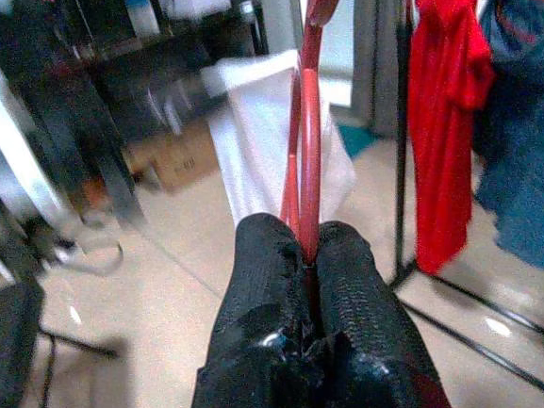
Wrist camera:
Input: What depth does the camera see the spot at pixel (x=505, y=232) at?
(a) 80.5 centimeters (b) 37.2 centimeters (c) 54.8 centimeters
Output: c
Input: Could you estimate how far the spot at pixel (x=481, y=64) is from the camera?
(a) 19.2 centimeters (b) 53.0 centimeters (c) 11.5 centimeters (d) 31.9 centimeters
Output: b
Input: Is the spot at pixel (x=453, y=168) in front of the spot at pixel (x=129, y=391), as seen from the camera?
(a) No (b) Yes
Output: b
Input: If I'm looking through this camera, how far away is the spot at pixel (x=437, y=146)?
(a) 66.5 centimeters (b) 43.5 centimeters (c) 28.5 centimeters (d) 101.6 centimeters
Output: a
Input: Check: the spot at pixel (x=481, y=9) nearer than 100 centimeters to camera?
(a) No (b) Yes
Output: b
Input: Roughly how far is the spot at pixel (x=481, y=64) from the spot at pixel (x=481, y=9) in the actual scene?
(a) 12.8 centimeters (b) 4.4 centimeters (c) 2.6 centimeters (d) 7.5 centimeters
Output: a
